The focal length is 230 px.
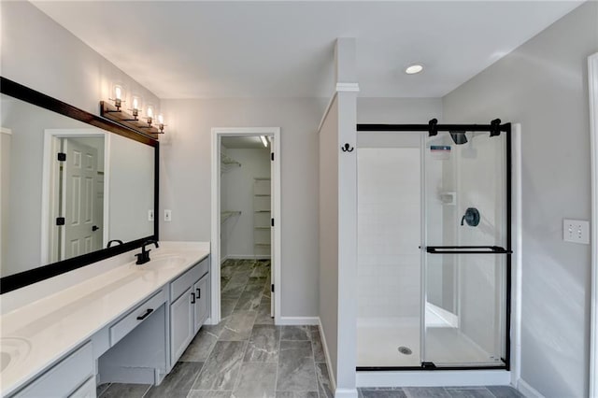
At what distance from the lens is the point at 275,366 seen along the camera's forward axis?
1.88 m

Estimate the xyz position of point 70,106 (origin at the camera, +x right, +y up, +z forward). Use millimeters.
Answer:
(-1557, 627, 1546)

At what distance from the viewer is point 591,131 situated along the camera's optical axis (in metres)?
1.26

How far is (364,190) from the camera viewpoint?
2611 millimetres

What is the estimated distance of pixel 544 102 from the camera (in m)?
1.53

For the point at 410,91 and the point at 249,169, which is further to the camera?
the point at 249,169

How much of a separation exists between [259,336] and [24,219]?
1.98 meters

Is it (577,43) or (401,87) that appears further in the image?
(401,87)

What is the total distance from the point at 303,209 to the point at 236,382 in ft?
5.24

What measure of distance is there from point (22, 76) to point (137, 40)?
70 cm

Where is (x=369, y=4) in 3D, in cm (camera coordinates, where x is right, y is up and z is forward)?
(41, 113, 132)

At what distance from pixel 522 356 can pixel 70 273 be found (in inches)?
127

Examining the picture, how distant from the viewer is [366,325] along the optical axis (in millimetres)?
2553

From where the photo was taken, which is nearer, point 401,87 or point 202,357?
point 202,357

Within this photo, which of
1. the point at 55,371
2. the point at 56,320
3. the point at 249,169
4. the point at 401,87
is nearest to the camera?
the point at 55,371

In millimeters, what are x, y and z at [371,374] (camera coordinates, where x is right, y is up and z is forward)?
(548, -1327, 1718)

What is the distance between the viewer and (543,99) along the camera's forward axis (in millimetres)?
1535

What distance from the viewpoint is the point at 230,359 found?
6.44ft

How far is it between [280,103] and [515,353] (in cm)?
298

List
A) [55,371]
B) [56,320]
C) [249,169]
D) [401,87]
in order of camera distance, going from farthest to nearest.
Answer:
1. [249,169]
2. [401,87]
3. [56,320]
4. [55,371]

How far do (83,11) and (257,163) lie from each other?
3.77 metres

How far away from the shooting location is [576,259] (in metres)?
1.35

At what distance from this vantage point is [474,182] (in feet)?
6.33
